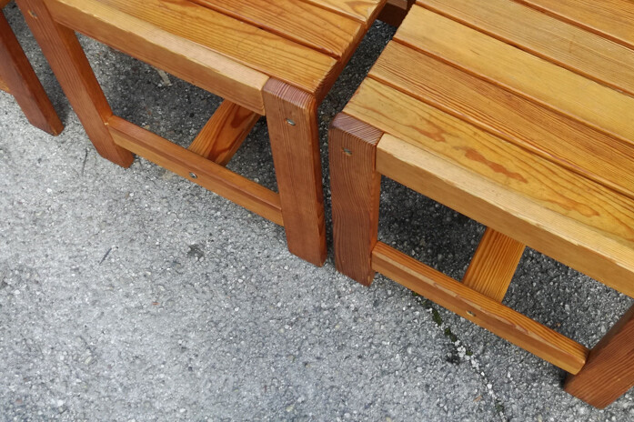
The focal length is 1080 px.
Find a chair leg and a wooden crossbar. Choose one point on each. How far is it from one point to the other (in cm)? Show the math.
Chair leg: pixel (297, 167), depth: about 135.5 cm
Wooden crossbar: pixel (479, 309), depth: about 139.8 cm
Gap in the image plane: about 29.8 cm
Depth gap = 139.8 - 135.5 = 4.3 cm
Straight-line distance = sqrt(gap in the image plane^2 + depth gap^2) = sqrt(29.8^2 + 4.3^2) = 30.1 cm
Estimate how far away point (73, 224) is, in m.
1.612
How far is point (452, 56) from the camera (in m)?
1.286
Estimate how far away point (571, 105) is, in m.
1.249
